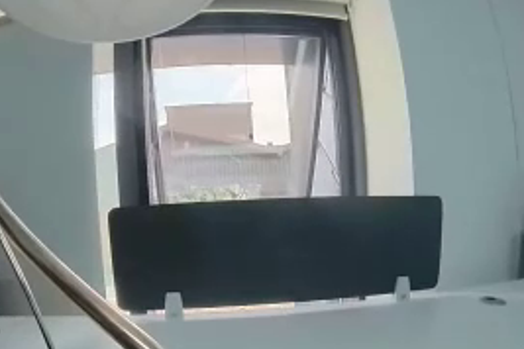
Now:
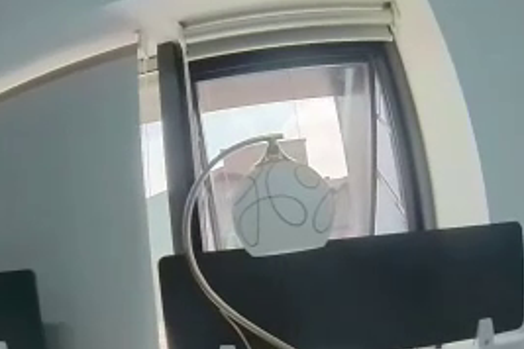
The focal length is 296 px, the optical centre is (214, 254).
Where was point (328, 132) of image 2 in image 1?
[275, 98]
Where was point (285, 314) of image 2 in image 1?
[225, 265]
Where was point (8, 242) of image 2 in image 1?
out of view
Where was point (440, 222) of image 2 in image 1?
[370, 190]
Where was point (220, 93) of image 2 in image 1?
[174, 50]
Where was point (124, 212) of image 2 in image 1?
[72, 164]
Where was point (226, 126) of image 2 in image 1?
[177, 84]
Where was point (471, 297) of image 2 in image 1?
[393, 258]
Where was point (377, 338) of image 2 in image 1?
[307, 288]
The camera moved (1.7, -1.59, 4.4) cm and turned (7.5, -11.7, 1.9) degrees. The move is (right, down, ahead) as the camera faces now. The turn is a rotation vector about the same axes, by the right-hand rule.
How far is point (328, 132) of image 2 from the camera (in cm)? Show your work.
Same point in image 1: (275, 98)
Lens distortion: too large to triangulate
Depth by eye ~ 100.6 cm
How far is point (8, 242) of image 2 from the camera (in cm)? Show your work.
Same point in image 1: out of view, so can't triangulate
Depth by eye ~ 88.9 cm
